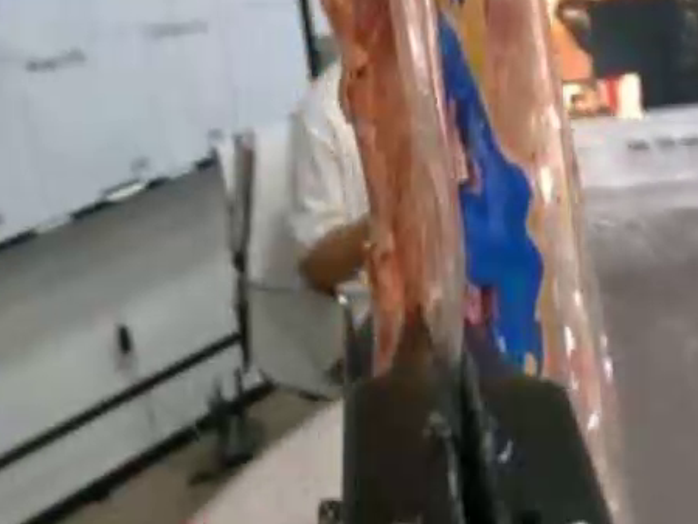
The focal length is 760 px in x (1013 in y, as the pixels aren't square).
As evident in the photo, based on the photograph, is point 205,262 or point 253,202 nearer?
point 253,202

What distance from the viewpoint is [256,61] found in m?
3.36

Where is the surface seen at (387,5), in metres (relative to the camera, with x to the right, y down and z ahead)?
(0.007, -0.035, 0.141)

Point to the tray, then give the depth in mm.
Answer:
[424,118], 139 mm

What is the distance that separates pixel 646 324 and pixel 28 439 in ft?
9.41

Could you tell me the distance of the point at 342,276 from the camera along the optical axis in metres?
1.91

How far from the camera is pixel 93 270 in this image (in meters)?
2.98

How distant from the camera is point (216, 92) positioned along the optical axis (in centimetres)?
320.5

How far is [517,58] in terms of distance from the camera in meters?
0.16

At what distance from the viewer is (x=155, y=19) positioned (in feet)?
9.84

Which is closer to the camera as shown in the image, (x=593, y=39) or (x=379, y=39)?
(x=379, y=39)

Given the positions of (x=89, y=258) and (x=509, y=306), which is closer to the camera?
(x=509, y=306)

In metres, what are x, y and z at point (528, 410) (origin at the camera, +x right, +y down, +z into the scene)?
(0.029, 0.018, 0.121)

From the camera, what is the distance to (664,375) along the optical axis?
34.8 cm

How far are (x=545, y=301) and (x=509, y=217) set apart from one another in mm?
15

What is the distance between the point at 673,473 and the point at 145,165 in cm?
281.8

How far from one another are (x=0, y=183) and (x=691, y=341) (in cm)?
266.1

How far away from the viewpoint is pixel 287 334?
2171mm
